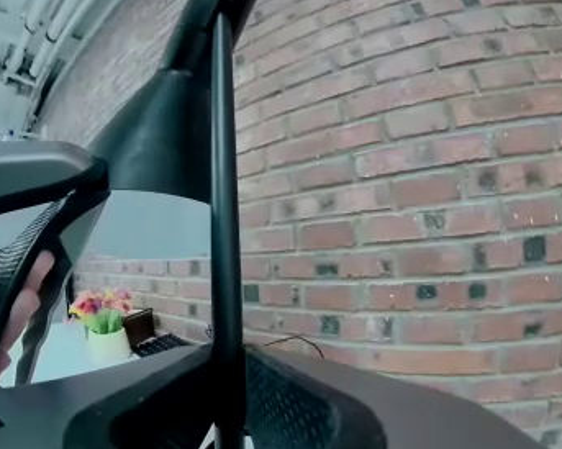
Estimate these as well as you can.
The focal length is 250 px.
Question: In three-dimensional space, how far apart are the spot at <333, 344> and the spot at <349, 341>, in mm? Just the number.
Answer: 32

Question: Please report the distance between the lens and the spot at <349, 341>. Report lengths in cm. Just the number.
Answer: 43.5

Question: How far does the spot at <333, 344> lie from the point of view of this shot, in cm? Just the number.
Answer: 44.7

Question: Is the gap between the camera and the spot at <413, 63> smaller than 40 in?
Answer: yes

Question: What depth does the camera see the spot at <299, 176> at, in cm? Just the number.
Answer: 49.2

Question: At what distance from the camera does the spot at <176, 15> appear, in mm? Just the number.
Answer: 696

